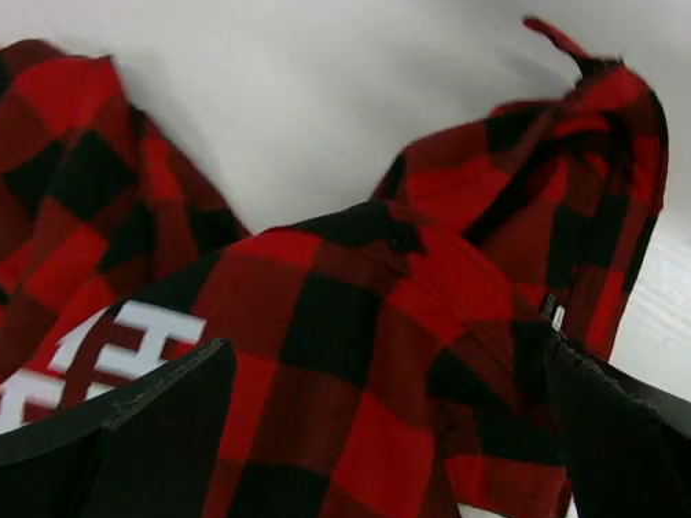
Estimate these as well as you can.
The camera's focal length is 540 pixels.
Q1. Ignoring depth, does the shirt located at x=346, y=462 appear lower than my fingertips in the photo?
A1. yes

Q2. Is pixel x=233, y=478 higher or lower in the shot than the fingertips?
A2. lower

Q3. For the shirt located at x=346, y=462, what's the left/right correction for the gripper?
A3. left 14 mm

